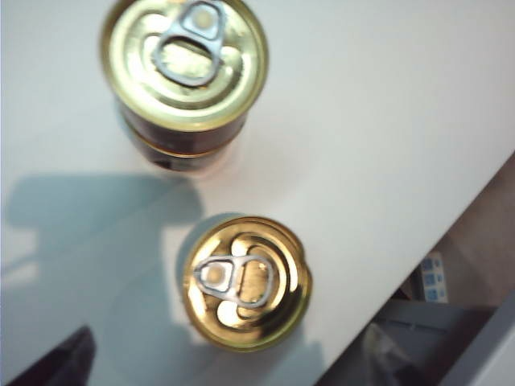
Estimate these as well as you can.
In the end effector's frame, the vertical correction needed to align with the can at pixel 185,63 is 5.9 cm up.
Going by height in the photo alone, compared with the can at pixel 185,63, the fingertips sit lower.
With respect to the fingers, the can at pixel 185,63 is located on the left.
